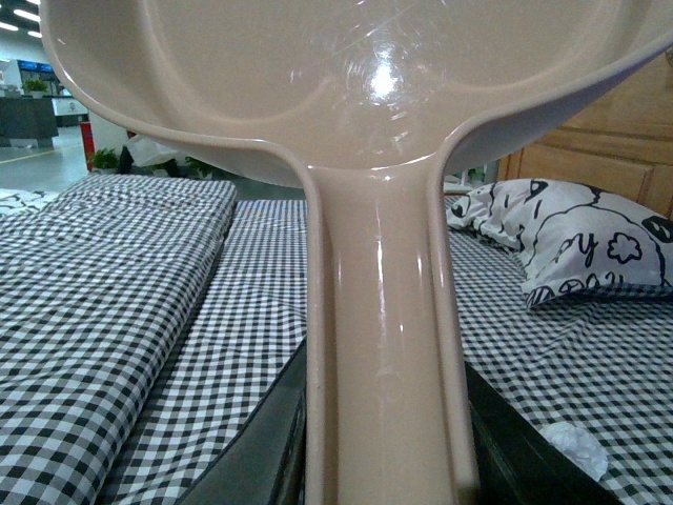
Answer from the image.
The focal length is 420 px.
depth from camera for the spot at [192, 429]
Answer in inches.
19.9 inches or so.

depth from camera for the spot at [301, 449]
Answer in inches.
2.8 inches or so.

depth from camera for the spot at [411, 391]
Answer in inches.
3.1 inches or so.

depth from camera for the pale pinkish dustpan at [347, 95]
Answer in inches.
6.4 inches or so.

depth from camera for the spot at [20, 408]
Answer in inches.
16.8 inches or so.

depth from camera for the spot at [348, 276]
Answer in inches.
3.6 inches or so.

